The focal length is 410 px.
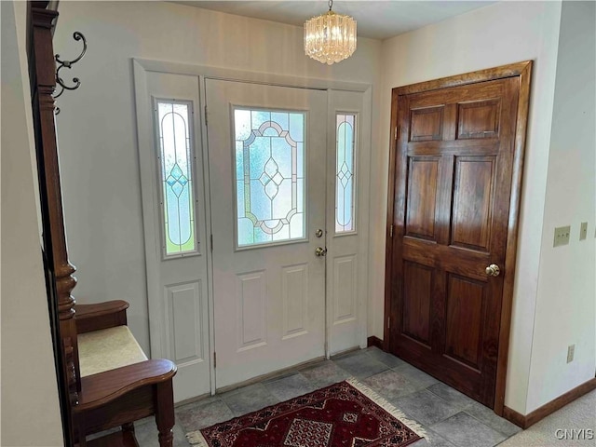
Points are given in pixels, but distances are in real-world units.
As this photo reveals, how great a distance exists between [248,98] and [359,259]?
1.46 meters

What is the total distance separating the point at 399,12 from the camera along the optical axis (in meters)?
2.38

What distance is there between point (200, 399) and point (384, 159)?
81.8 inches

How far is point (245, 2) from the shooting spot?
2.20m

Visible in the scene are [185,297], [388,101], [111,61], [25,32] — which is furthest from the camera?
[388,101]

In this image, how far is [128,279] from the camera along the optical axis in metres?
2.29

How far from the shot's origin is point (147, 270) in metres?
2.32

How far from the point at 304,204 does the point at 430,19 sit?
140cm

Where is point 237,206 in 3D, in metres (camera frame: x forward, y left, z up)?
(2.57, 0.38, 0.11)

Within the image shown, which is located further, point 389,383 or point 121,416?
point 389,383

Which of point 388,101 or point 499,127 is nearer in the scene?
point 499,127

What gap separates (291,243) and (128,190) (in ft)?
3.60

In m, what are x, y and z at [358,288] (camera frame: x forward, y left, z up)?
(3.19, -0.47, -0.51)

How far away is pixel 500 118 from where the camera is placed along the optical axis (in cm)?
228

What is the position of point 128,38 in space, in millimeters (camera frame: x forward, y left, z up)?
(2137, 885, 968)

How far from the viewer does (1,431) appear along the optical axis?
0.80 m

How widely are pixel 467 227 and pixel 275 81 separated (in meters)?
1.51

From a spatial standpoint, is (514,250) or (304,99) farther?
(304,99)

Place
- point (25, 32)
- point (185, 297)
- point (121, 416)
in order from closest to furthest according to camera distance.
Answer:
point (25, 32)
point (121, 416)
point (185, 297)

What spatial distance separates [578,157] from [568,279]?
0.69 metres

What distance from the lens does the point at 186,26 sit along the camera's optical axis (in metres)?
2.28

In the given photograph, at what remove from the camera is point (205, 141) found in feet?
7.84

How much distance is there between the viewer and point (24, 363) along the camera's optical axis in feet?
2.68
